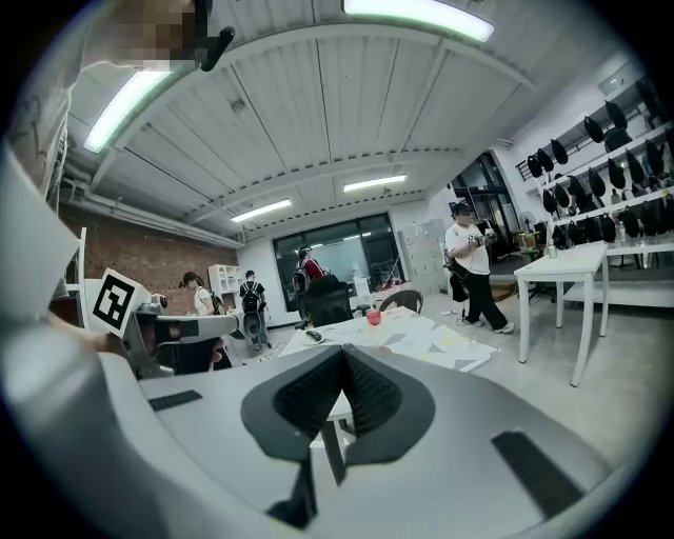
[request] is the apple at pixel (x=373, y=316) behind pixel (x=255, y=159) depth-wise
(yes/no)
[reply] no
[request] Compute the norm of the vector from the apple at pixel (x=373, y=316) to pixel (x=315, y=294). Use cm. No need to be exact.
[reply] 98 centimeters
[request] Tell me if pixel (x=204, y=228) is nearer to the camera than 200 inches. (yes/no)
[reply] yes
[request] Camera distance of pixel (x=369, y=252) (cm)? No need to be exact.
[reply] 427 centimeters
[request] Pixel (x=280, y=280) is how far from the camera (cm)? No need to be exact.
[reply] 427 centimeters
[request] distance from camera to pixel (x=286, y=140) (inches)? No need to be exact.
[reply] 67 inches
